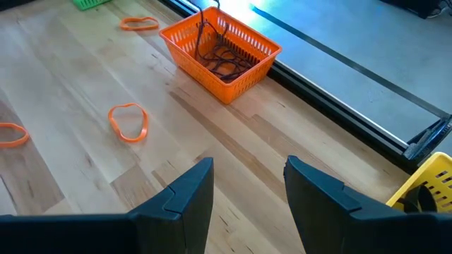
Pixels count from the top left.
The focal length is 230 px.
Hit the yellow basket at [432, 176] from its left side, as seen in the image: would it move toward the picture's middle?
no
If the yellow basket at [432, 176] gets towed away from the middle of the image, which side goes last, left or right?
left
